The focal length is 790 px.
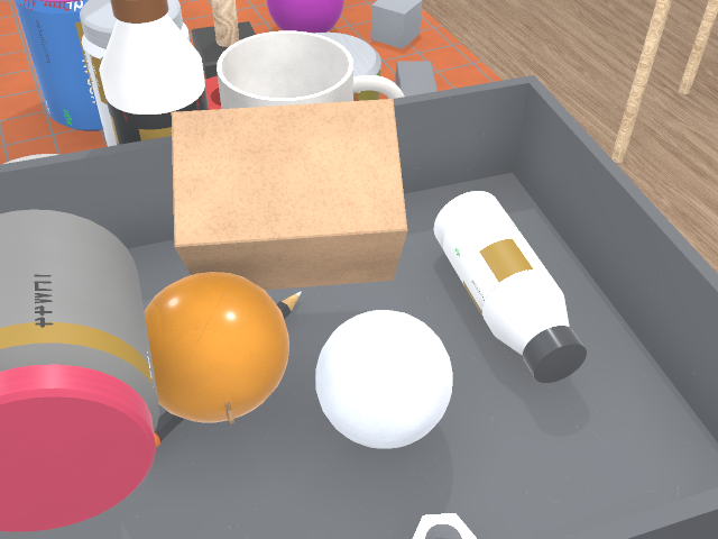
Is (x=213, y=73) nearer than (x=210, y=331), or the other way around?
(x=210, y=331)

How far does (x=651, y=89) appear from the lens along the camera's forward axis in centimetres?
202.8

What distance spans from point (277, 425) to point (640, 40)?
2.11 meters

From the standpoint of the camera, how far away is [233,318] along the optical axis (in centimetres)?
35.4

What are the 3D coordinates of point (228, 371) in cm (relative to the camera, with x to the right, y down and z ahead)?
(-5.8, 4.5, 35.1)

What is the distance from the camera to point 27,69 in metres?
0.66

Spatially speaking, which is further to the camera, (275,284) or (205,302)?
(275,284)

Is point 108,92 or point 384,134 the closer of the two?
point 384,134

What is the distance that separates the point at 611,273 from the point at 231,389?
237mm

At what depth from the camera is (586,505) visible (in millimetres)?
375

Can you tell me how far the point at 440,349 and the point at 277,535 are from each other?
0.371ft

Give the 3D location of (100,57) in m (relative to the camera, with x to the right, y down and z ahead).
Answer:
(-0.162, -0.132, 0.496)

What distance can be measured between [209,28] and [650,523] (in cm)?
54.4

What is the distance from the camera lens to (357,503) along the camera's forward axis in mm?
374

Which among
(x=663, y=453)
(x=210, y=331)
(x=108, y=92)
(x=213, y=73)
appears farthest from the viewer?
(x=213, y=73)

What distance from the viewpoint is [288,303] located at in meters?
0.45

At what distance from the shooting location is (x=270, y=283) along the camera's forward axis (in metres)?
0.41

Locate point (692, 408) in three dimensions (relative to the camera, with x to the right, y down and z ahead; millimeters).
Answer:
(175, 73, 416)

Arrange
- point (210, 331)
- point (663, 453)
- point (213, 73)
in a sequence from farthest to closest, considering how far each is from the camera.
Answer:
point (213, 73), point (663, 453), point (210, 331)

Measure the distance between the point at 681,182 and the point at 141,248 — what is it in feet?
5.00

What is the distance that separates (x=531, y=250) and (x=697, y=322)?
9.5 centimetres

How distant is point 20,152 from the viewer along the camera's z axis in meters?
0.57

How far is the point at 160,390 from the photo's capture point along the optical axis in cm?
35.7
